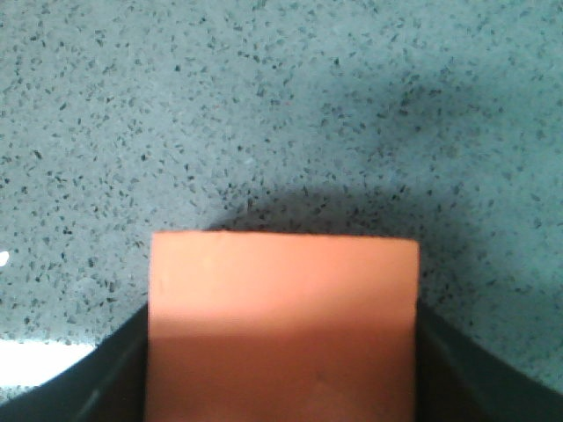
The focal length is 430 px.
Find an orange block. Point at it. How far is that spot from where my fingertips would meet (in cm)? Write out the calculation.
Where the fingertips would meet: pixel (289, 319), depth ≈ 11.7 cm
Orange block: pixel (274, 327), depth ≈ 9.1 cm
Forward = object depth - fingertip depth = 9.1 - 11.7 = -2.6 cm
Right of the fingertips ≈ -0.4 cm
Down from the fingertips ≈ -0.5 cm
Distance = √(forward² + right² + down²) = √((-2.6)² + (-0.4)² + (-0.5)²) = 2.7 cm
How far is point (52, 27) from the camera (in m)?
0.166
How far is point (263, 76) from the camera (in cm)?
16.6
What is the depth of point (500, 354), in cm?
15.6
